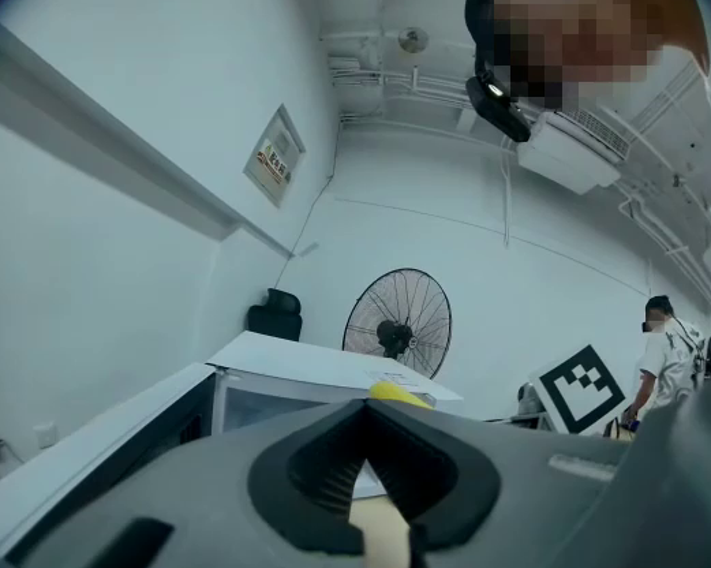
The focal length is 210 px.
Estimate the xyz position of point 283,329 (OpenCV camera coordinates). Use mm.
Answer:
(-535, 333, 1446)

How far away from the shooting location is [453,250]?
1643 millimetres

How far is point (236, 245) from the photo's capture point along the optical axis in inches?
43.22

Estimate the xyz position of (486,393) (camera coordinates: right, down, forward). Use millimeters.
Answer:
(1099, 906, 1402)

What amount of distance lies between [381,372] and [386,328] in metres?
0.691

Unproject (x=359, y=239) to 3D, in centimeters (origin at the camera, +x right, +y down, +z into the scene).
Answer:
(3.5, -38.3, 175.8)

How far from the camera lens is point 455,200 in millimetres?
1719

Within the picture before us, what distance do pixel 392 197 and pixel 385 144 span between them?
648 mm

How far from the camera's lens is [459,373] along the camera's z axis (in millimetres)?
1463

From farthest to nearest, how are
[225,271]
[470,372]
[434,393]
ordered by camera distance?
[470,372], [225,271], [434,393]

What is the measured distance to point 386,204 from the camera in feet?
5.865

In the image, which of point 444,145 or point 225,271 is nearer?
point 225,271

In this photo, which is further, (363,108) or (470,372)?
(363,108)

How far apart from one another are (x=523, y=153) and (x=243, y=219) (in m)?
2.416

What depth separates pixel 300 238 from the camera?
174.9cm

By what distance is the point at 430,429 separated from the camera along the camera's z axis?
0.213ft

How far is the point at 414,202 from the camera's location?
1.760 m

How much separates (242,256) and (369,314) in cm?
83.2

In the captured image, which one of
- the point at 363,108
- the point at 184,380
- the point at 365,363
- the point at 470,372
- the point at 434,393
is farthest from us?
the point at 363,108

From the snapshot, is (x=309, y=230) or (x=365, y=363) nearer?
(x=365, y=363)

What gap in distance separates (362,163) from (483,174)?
120.2cm

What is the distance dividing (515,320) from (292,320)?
185.2 cm

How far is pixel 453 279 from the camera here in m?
1.602
